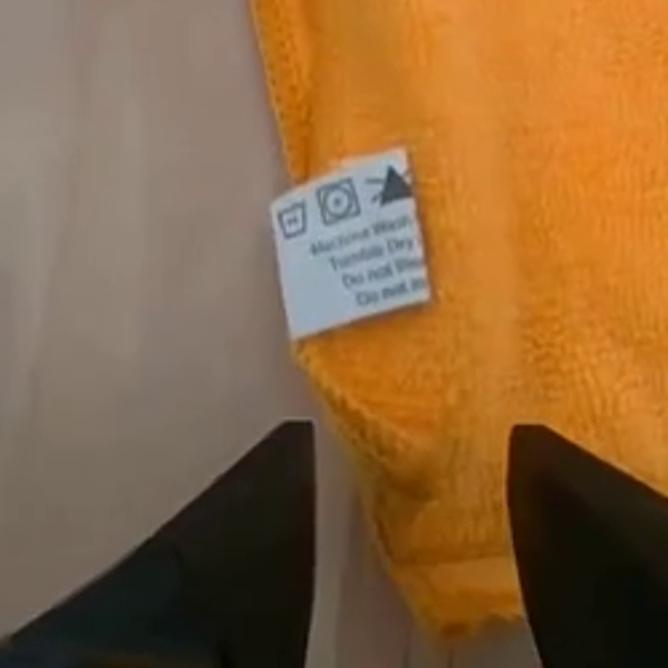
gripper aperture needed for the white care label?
approximately 0.8 inches
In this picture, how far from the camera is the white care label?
approximately 4.8 inches
